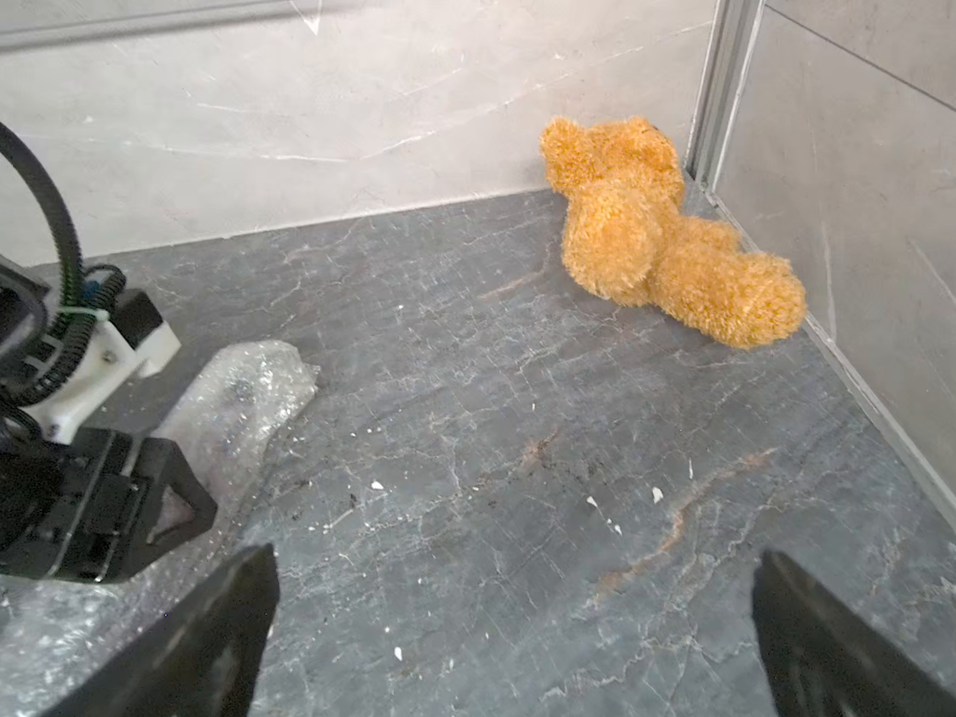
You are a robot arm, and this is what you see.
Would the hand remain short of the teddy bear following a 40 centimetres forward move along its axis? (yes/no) No
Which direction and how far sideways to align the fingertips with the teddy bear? 8 centimetres to the right
